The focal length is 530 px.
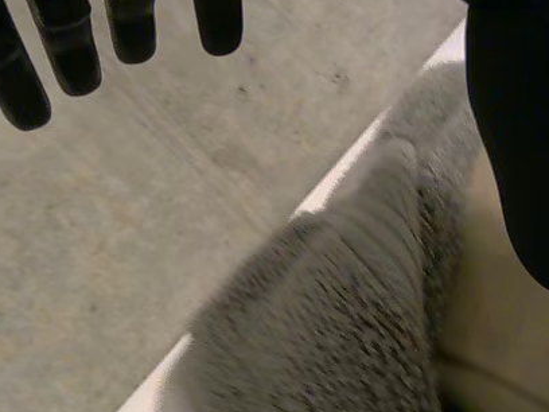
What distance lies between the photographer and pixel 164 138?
61.2 cm

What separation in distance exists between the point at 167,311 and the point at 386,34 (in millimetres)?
468

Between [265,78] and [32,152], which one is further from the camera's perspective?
[265,78]

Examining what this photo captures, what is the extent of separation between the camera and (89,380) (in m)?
0.566

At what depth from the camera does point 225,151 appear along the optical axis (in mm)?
641

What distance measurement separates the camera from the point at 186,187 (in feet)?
2.033

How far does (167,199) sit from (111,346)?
0.590 feet

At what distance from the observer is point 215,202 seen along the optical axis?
63.4 centimetres

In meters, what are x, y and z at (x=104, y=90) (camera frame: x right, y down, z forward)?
(-0.191, -0.129, 0.585)

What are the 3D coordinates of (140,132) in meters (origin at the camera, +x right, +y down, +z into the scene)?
(-0.154, -0.084, 0.600)

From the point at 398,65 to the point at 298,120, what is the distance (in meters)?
0.175

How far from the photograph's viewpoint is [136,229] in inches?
23.38

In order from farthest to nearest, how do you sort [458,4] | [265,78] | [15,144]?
[458,4] → [265,78] → [15,144]

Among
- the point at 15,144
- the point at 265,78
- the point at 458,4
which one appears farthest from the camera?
the point at 458,4

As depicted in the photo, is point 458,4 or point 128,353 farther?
point 458,4

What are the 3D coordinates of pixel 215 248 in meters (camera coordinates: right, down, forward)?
(-0.071, 0.051, 0.632)

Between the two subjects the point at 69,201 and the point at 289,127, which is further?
the point at 289,127

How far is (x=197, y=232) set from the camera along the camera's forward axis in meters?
0.623

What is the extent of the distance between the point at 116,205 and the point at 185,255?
0.323ft

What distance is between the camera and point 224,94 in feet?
2.110

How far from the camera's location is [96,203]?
57.7cm

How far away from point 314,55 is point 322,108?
6.7 centimetres

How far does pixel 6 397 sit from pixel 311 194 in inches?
16.65
